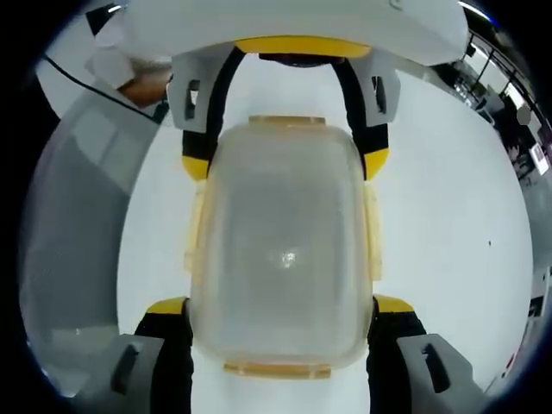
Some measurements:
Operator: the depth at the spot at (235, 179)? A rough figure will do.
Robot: 6 inches.
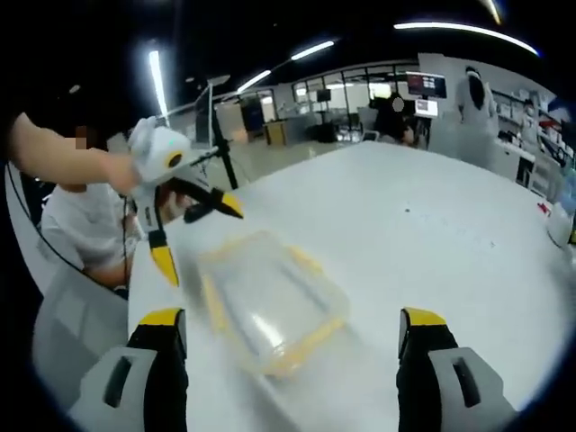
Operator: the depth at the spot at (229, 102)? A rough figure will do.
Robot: 176 inches.
